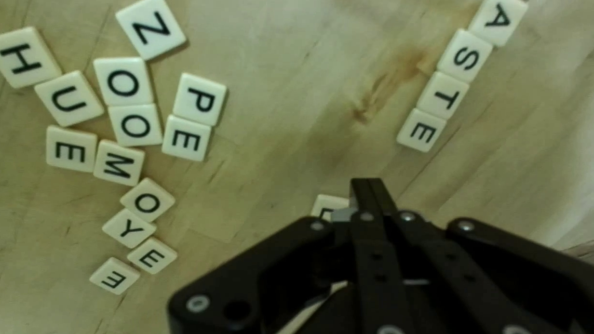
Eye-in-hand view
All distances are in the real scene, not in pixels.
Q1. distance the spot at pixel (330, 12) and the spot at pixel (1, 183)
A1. 16.4 cm

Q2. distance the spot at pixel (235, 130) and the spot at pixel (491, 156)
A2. 13.7 cm

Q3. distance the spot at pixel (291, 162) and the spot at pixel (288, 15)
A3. 6.8 cm

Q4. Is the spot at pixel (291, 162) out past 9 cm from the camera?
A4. Yep

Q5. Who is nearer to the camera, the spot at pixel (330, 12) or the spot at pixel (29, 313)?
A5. The spot at pixel (330, 12)

